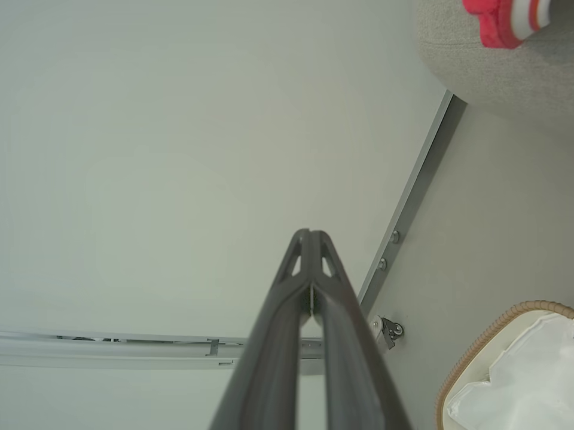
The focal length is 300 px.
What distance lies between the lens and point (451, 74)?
0.932 ft

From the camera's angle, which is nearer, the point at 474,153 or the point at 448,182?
the point at 474,153

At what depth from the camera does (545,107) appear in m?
0.202

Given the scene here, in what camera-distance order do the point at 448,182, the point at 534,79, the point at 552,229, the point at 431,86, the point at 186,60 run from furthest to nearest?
the point at 448,182
the point at 431,86
the point at 186,60
the point at 552,229
the point at 534,79

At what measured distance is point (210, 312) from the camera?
32.74 inches

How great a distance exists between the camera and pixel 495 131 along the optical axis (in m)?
0.548

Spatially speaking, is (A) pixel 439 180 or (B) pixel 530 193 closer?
(B) pixel 530 193

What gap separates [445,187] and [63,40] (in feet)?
2.639

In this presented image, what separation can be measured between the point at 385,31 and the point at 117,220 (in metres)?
0.677

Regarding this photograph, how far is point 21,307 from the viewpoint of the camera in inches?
29.53

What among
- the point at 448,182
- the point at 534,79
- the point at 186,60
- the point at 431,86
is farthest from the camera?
the point at 448,182

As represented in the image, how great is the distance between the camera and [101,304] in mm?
775

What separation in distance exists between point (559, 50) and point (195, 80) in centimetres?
53.2

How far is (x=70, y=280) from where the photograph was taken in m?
0.729

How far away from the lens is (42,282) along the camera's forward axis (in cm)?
72.0

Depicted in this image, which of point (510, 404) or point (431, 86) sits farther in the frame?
point (431, 86)

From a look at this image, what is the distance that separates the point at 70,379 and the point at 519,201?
1.027 metres

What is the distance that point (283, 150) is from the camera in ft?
2.064

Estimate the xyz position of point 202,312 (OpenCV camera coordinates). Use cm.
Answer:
(-23.3, 27.1, 82.7)

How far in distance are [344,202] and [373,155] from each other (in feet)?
0.430

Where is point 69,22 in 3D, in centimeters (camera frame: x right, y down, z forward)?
(-36.0, -31.8, 48.1)

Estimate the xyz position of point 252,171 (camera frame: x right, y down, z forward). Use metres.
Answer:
(-0.075, -0.096, 0.644)

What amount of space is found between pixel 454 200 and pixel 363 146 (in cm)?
23.9
